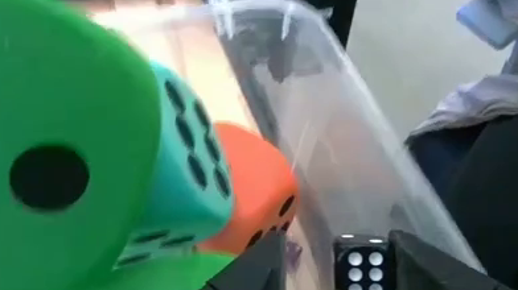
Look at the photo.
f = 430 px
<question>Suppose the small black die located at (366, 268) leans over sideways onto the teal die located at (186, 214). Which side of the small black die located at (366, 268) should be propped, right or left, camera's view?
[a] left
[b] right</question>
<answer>[a]</answer>
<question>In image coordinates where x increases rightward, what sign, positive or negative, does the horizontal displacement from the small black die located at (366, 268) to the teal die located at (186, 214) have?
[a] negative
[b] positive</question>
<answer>[a]</answer>
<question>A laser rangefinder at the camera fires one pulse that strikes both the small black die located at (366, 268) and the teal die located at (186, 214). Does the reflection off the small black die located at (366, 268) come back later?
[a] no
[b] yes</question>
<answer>[a]</answer>
